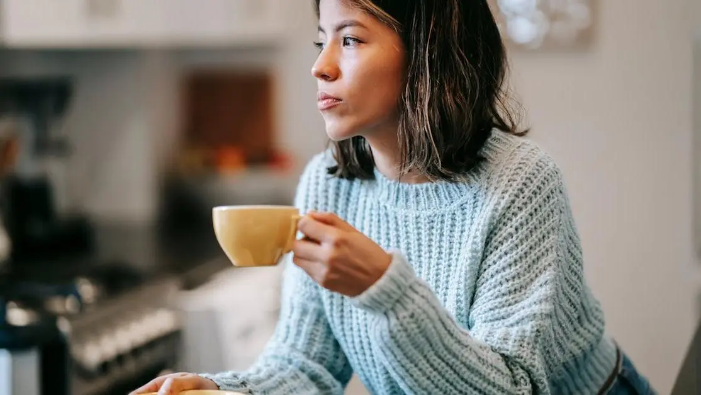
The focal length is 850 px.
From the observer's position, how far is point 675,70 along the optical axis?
10.4 ft

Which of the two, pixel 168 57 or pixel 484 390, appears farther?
pixel 168 57

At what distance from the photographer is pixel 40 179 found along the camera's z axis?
10.0 feet

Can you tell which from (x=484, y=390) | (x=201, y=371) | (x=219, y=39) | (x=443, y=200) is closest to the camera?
(x=484, y=390)

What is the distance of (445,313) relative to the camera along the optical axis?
879 millimetres

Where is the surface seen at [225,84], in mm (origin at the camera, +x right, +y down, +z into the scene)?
(-540, -487, 3656)

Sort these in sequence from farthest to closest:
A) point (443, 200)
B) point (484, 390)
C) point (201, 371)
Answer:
1. point (201, 371)
2. point (443, 200)
3. point (484, 390)

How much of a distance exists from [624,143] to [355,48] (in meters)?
2.43

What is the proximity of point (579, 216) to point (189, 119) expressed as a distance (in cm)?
170

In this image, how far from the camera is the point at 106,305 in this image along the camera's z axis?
205 cm

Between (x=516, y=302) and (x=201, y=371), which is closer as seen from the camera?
(x=516, y=302)

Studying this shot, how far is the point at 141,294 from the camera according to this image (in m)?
2.26

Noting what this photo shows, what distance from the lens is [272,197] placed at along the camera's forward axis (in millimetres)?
3572

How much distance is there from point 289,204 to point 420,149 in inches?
102

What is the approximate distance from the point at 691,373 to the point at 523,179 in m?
0.30

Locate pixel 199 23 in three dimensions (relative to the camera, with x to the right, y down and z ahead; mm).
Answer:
(-546, -629, 3066)

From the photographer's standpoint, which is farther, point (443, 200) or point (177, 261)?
point (177, 261)

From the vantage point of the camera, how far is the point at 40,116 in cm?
299

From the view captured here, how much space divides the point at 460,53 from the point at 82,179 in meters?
2.60

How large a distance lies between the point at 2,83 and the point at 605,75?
2.20 m

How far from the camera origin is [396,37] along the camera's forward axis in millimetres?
1024

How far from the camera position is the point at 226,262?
9.42 feet

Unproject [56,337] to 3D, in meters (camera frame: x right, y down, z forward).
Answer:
(-0.62, 0.30, 1.79)
